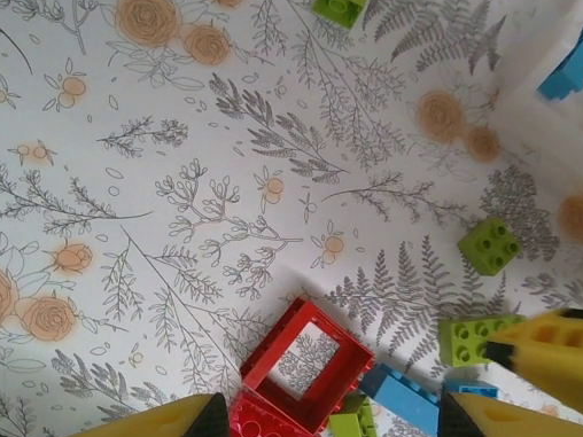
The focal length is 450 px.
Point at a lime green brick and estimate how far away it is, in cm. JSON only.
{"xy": [490, 244], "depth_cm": 32.4}
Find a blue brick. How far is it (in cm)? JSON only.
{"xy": [402, 396], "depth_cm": 29.2}
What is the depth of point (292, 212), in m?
0.310
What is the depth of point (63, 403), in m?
0.271
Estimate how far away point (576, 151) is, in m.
0.325
